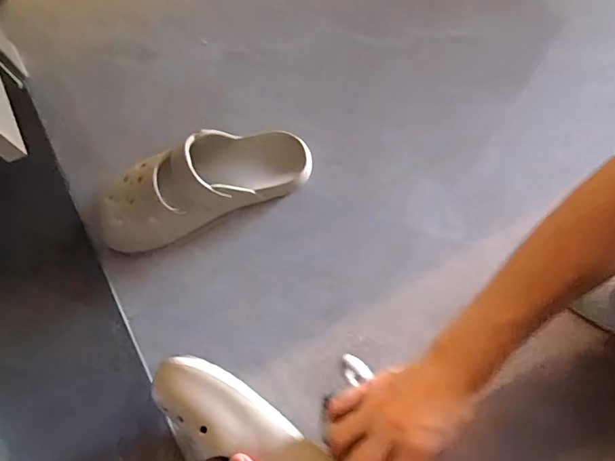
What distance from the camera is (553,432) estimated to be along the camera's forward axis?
1.586 feet

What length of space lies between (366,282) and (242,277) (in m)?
0.145

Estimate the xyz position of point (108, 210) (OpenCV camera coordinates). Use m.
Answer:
(-0.225, -0.023, 0.526)

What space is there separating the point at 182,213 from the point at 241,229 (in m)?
0.076

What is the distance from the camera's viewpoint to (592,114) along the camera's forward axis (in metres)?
0.620

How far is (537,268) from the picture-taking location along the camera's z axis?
361 mm

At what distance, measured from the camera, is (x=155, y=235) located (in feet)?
1.732

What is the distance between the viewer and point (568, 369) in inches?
19.12

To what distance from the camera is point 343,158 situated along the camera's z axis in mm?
612

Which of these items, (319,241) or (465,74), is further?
(465,74)

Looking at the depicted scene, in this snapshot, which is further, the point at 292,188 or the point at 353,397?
the point at 292,188

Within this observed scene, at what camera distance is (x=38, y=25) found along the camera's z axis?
723 millimetres

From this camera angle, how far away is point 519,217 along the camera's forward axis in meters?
0.572

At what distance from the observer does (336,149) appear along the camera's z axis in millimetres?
614

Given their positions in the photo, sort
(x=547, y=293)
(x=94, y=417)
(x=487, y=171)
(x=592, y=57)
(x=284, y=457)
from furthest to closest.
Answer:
(x=592, y=57), (x=487, y=171), (x=94, y=417), (x=284, y=457), (x=547, y=293)

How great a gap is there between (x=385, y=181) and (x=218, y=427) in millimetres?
365

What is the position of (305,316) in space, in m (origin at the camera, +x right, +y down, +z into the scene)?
(-0.003, 0.098, 0.530)

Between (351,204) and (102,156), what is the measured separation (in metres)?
0.354

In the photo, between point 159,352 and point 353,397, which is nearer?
point 353,397

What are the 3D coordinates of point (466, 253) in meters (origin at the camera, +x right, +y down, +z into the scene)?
(0.189, 0.028, 0.553)

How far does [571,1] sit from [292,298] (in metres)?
0.958

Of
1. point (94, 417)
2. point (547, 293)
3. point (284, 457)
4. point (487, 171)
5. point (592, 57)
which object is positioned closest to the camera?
point (547, 293)

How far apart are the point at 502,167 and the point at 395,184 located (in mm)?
140
